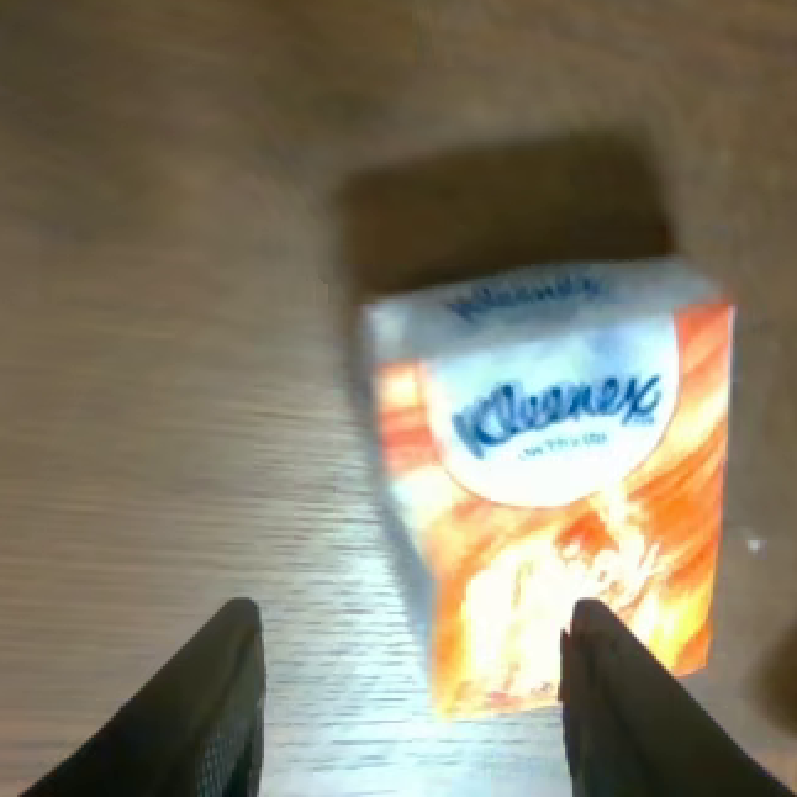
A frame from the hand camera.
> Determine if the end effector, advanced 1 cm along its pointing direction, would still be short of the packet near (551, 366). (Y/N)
Y
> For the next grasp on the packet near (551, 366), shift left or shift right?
right
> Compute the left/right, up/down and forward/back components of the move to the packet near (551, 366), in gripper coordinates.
right 2.0 cm, then up 2.3 cm, then forward 2.8 cm
